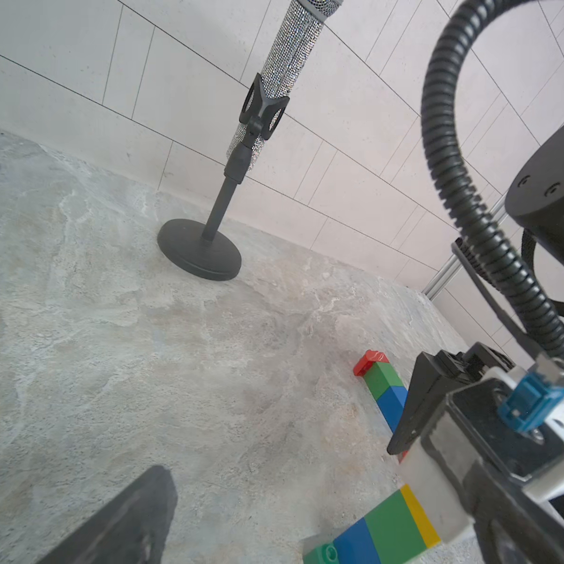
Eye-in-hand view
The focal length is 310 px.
Q1. teleop check: sideways distance from claw to the small green brick at 381,377 (cm)? A rough figure will do.
A1. 8 centimetres to the right.

Q2. Am I supposed to move up or down in my camera frame to point at the small blue brick at 356,533?
A2. Down.

Q3. how much further does the gripper need to advance to be level with the small blue brick at 356,533
(in cm) A rough figure will do.
A3. 7 centimetres.

Q4. In this picture, how far from the camera is the small green brick at 381,377 (cm)? A rough figure will do.
A4. 42 centimetres.

Q5. Is the small blue brick at 356,533 leftward or rightward of the gripper?
A5. Right.

